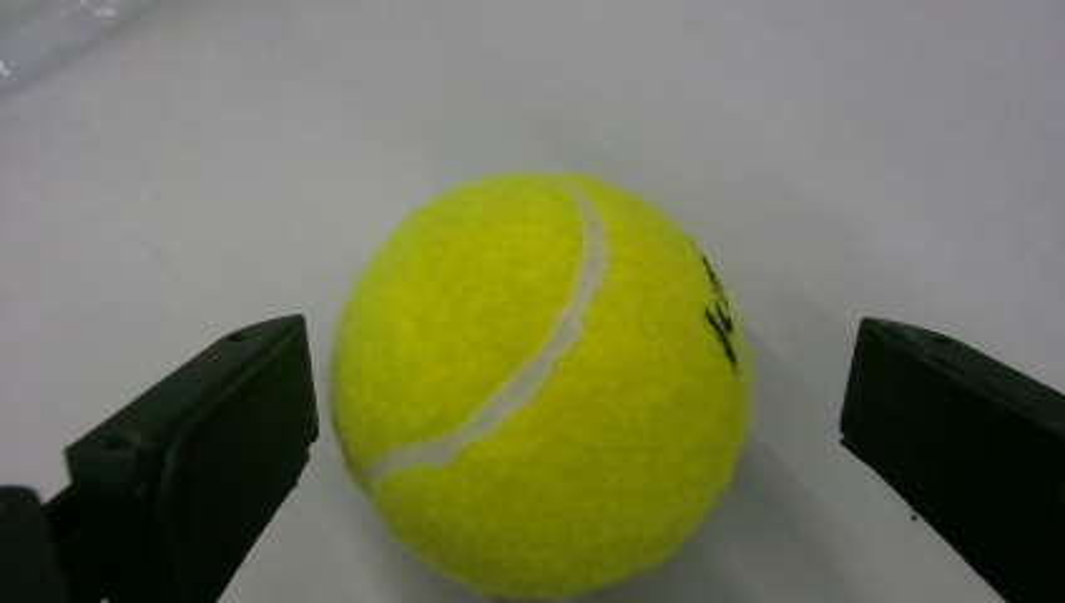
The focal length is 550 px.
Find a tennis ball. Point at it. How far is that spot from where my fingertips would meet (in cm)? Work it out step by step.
Where the fingertips would meet: at (574, 332), depth ≈ 11.2 cm
Tennis ball: at (541, 358), depth ≈ 6.1 cm
Forward = object depth − fingertip depth = 6.1 − 11.2 = -5.1 cm
Right of the fingertips ≈ -0.8 cm
Down from the fingertips ≈ 0.0 cm
Distance = √(forward² + right² + down²) = √((-5.1)² + (-0.8)² + 0.0²) = 5.2 cm
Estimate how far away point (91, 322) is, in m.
0.14
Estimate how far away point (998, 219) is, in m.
0.14
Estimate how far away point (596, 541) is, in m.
0.07
